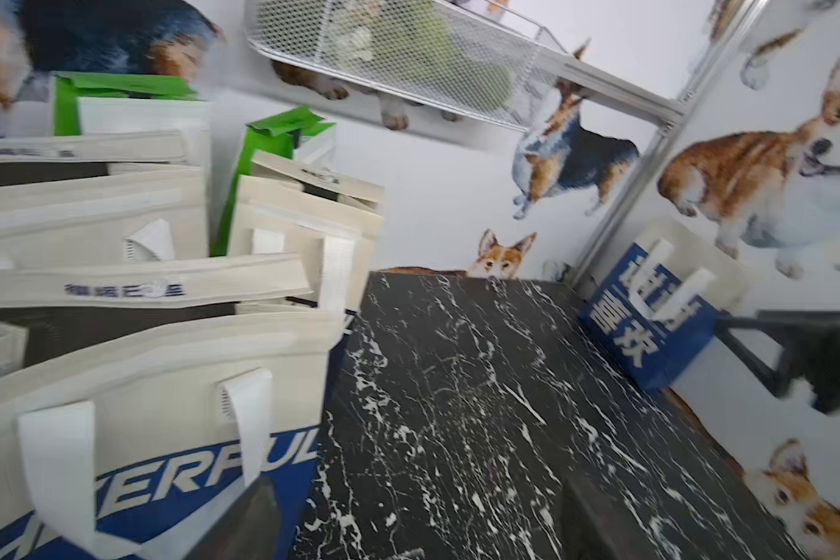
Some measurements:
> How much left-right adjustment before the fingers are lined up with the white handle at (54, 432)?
Left 16.0 centimetres.
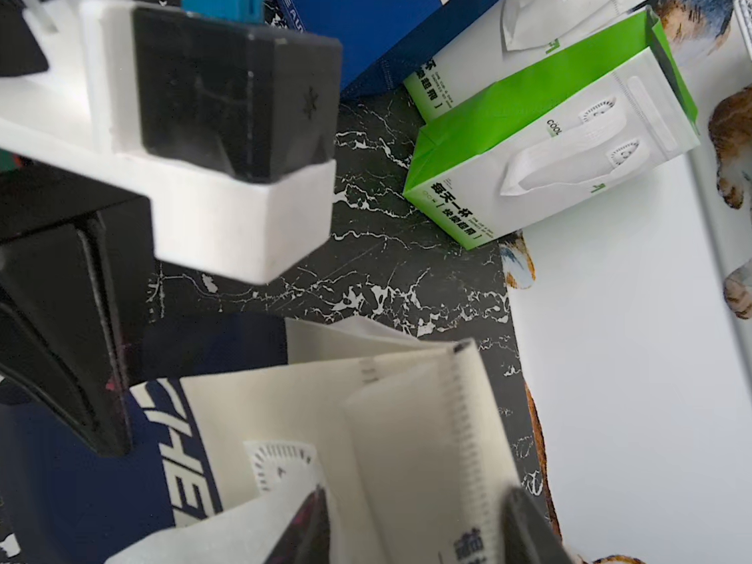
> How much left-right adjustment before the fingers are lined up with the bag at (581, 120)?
Right 13.5 centimetres.
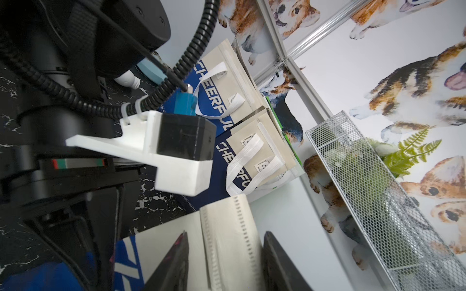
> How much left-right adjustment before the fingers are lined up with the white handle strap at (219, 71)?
Left 2.1 centimetres.
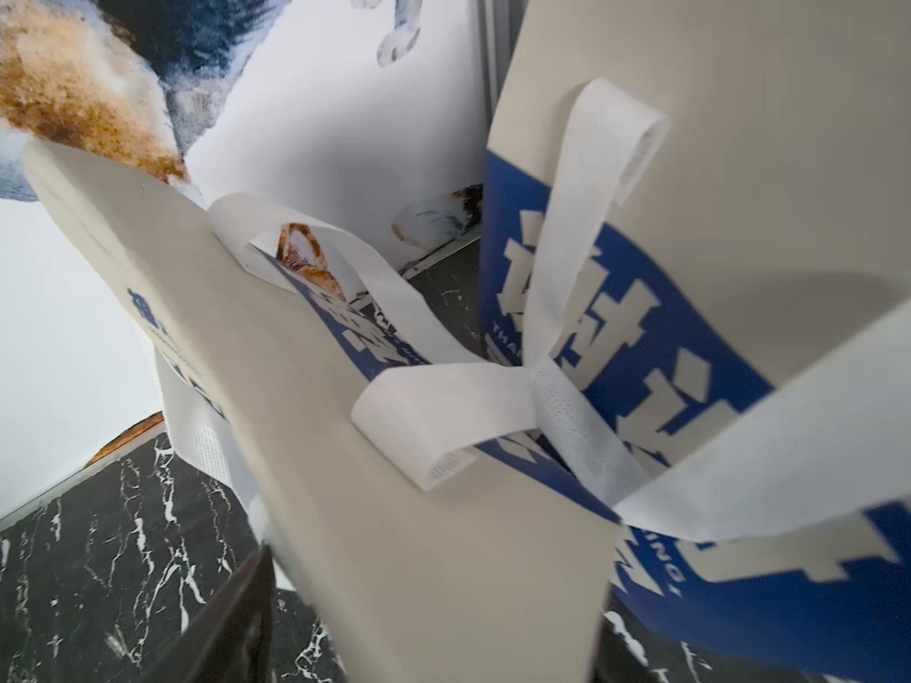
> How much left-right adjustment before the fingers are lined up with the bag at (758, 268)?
Right 9.1 centimetres.
